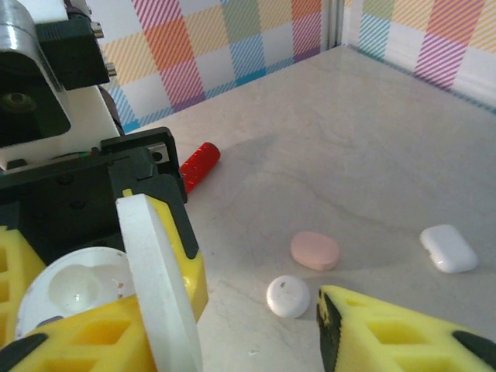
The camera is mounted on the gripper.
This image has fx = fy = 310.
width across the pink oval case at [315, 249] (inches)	2.4
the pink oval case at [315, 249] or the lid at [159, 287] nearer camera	lid
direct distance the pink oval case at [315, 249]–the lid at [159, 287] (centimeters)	32.5
